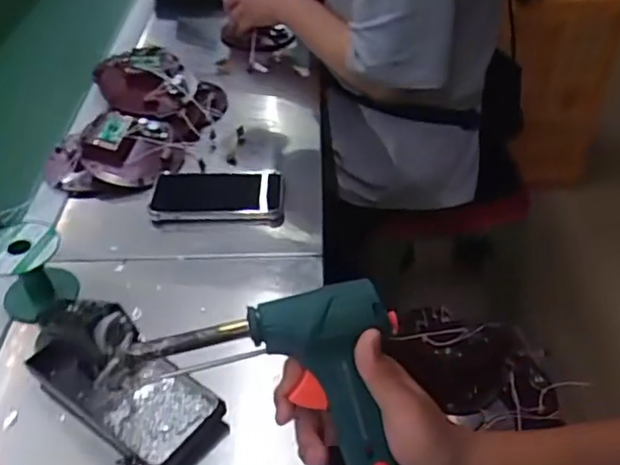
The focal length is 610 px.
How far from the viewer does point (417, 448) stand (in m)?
0.395

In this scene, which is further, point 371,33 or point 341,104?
point 341,104

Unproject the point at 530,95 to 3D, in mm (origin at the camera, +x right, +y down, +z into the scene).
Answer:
(576, -356, 1605)

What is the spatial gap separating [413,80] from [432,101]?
14.8 centimetres

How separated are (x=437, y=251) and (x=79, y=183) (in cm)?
76.9

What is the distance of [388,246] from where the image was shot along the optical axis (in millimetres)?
1237

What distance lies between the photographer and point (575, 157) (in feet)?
6.012

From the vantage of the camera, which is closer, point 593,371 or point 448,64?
point 448,64

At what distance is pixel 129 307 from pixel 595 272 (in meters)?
0.903

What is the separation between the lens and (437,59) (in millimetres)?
821

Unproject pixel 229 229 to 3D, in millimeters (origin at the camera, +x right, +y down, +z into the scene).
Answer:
(-91, -3, 703)

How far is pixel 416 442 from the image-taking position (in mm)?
394

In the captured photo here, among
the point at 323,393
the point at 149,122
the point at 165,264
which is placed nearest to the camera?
the point at 323,393

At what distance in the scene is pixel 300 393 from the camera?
1.323 ft

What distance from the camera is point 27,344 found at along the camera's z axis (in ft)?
1.903

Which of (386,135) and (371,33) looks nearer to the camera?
(371,33)

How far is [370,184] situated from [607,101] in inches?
43.38

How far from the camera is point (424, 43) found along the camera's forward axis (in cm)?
80.1

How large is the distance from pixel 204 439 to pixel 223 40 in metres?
0.769

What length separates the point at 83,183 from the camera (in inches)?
28.89

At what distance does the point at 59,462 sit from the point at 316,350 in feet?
0.886

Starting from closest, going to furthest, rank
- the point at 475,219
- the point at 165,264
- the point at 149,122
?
the point at 165,264 < the point at 149,122 < the point at 475,219

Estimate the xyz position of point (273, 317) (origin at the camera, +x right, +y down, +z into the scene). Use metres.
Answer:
(-0.024, 0.055, 0.397)
